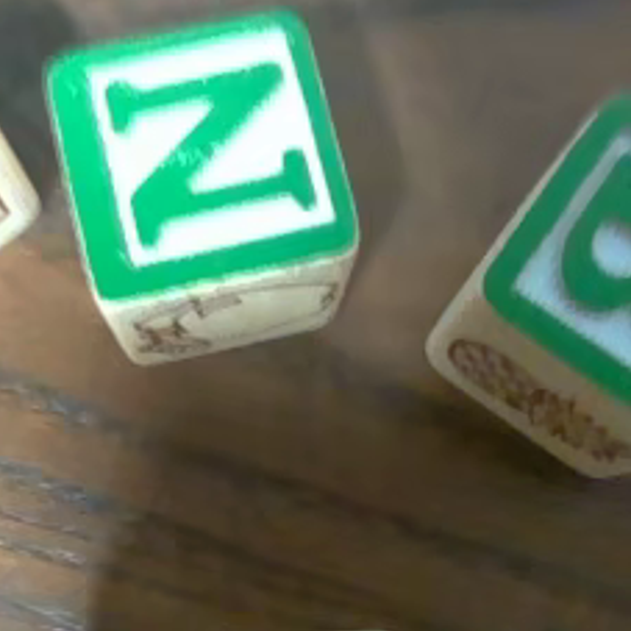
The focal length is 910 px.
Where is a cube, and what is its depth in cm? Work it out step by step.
Position in the image: (193, 120)
Opposite edges: (76, 216), (340, 158)
Apparent span = sqrt((340 - 76)^2 + (216 - 158)^2) = 270 px
True span: about 3.0 cm
Distance from the camera = focal length * true span / apparent span = 910 * 3.0 / 270 = 10.1 cm
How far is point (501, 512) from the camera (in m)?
0.124
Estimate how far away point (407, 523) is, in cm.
12.4
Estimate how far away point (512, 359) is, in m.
0.106
